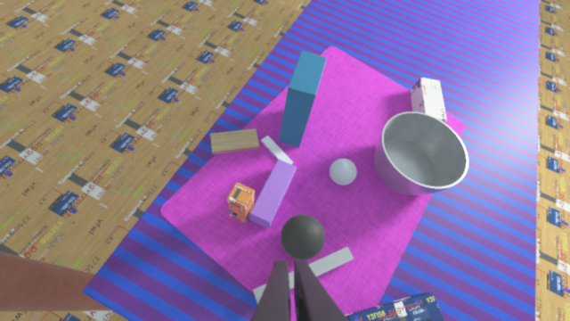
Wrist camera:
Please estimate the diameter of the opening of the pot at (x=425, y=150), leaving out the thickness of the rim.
12.3 centimetres
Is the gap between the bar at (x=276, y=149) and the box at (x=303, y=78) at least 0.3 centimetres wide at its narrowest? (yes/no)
yes
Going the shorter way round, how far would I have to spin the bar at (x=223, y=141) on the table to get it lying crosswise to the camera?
12 deg
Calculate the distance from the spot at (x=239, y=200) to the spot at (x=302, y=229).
8.3 centimetres
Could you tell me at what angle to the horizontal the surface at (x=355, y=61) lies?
2 deg
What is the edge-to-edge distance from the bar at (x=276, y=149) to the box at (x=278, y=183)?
0.5 centimetres
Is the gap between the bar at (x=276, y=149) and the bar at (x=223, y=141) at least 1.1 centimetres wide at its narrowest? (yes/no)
no
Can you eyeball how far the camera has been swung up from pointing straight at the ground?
29 deg
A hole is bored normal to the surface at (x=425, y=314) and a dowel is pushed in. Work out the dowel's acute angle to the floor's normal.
0 deg
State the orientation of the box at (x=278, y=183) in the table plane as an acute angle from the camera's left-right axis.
66 deg
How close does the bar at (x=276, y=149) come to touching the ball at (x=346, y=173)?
5.7 centimetres
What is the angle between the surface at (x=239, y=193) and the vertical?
90 deg
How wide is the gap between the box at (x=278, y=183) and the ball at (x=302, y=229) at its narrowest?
1.7 centimetres
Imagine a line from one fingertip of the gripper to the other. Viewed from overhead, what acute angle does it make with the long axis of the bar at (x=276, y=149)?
49 deg
